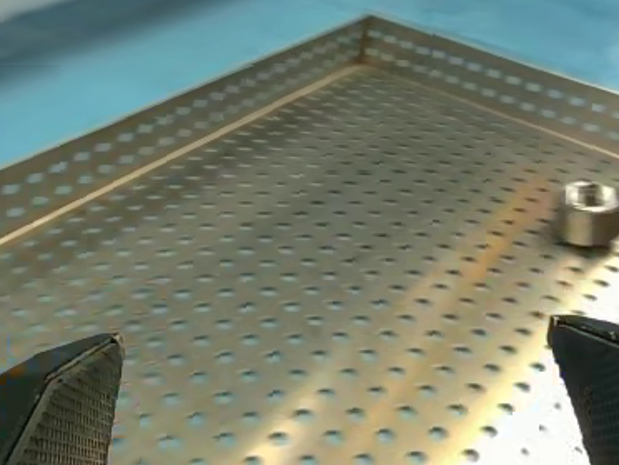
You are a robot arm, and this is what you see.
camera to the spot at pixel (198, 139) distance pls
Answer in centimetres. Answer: Looks like 41.4cm.
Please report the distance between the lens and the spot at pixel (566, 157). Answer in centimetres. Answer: That's 42.7cm.
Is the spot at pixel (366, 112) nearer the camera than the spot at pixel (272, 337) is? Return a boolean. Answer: false
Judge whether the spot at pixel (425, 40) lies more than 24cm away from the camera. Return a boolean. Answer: true
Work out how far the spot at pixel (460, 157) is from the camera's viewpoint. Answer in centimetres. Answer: Its depth is about 41.5cm.
